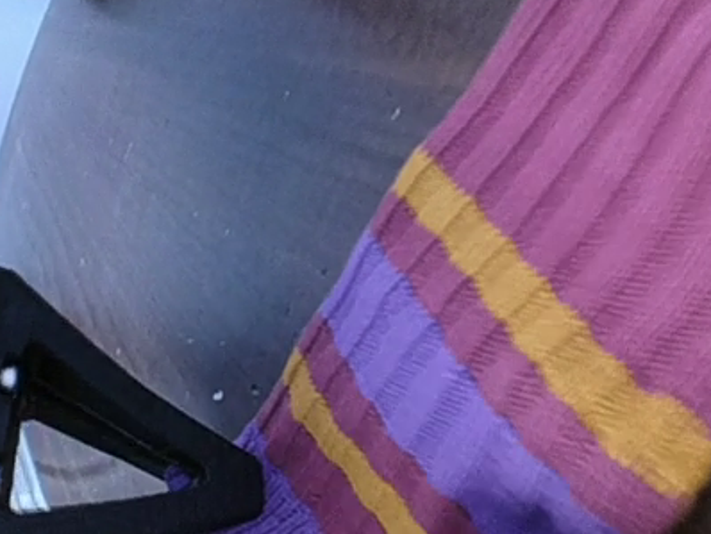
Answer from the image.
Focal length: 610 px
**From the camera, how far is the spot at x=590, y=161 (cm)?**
Roughly 9.8 cm.

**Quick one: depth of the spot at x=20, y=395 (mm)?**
The depth is 114 mm.

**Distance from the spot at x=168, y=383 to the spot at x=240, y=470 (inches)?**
Close to 2.7 in.

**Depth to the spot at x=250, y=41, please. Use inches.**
That's 7.7 in.

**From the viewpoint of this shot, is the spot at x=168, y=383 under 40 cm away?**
Yes

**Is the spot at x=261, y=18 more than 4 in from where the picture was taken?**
Yes

